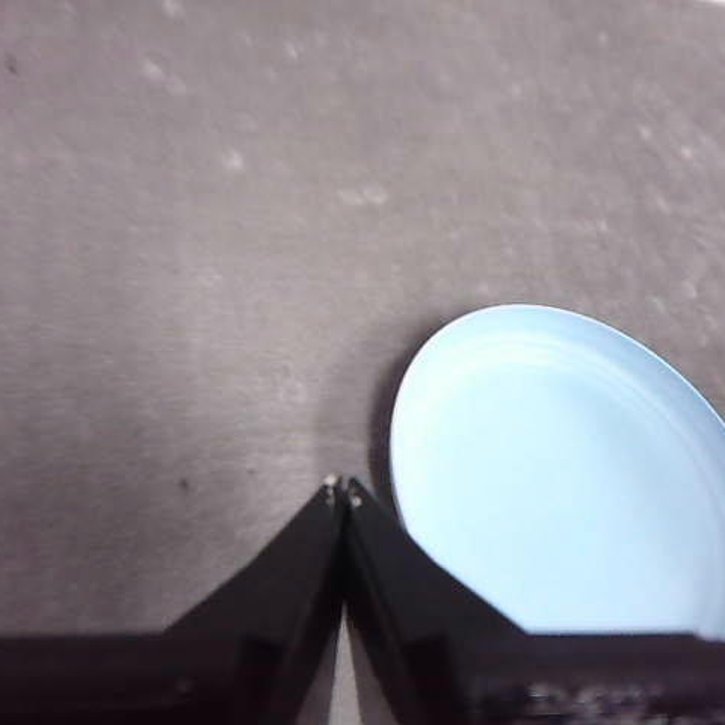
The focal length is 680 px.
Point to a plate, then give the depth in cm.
(573, 470), 34.7 cm
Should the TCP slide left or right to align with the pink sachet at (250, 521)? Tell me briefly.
There isn't a pink sachet in this view.
